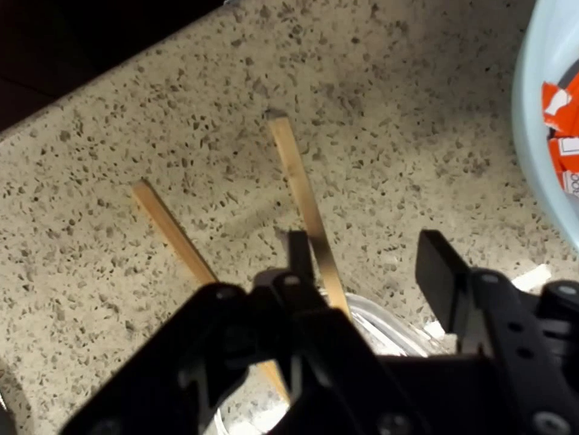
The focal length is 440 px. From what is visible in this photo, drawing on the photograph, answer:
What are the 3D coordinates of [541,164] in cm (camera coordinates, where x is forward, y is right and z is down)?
(15.3, 8.7, -1.8)

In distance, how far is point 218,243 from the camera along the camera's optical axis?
0.768 feet

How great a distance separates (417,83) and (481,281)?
13.6 cm

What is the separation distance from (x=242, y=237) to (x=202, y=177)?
3.8 cm

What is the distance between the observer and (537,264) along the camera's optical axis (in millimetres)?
237

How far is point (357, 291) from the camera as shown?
238 millimetres

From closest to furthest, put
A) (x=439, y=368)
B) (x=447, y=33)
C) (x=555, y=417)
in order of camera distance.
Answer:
(x=555, y=417)
(x=439, y=368)
(x=447, y=33)

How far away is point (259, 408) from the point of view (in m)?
0.237

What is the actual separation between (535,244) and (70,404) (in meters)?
0.263

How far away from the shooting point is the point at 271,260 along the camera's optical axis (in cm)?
23.5

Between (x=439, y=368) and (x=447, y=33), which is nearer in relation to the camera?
(x=439, y=368)

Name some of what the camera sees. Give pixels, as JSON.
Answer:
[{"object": "clear bowl", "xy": [382, 321]}]

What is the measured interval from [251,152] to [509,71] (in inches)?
5.54

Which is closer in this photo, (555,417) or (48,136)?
(555,417)

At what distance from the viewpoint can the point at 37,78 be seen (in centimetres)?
63.2

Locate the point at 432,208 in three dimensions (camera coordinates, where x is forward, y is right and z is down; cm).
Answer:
(23.5, 7.6, -0.5)

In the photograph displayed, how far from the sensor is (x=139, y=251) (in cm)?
23.4

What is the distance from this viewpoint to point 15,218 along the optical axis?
0.233 m
